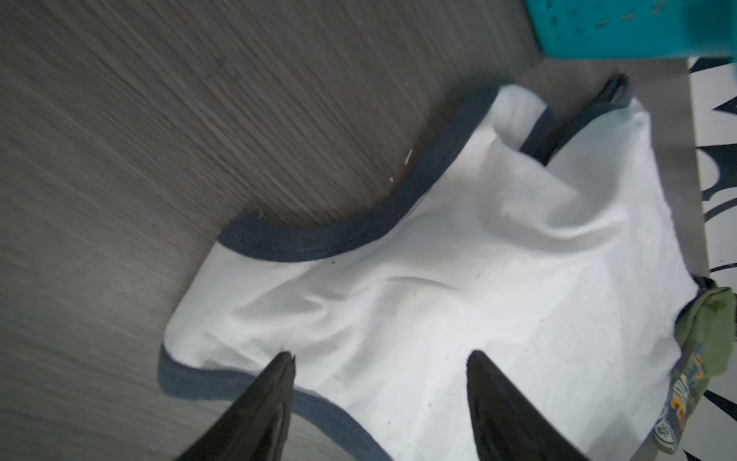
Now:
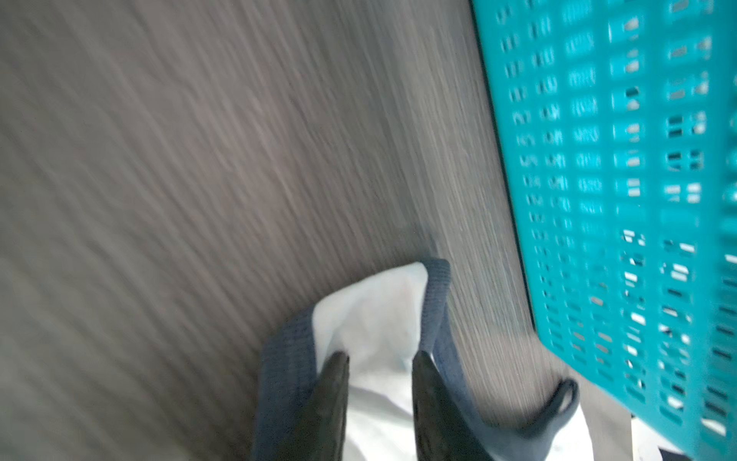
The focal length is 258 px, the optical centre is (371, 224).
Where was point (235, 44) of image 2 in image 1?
out of view
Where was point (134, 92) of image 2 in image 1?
out of view
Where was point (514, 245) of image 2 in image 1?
out of view
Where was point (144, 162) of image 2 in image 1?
out of view
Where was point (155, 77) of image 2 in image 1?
out of view
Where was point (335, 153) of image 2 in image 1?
out of view
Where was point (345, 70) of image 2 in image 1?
out of view
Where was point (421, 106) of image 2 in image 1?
out of view
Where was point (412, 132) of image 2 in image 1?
out of view
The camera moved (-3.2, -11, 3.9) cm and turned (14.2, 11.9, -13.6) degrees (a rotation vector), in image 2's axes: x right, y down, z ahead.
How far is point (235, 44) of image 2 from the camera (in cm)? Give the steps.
Same point in image 1: out of view, so can't triangulate
Depth ≈ 7.2 cm
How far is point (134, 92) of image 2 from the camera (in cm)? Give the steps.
Same point in image 1: out of view, so can't triangulate
Depth ≈ 6.1 cm
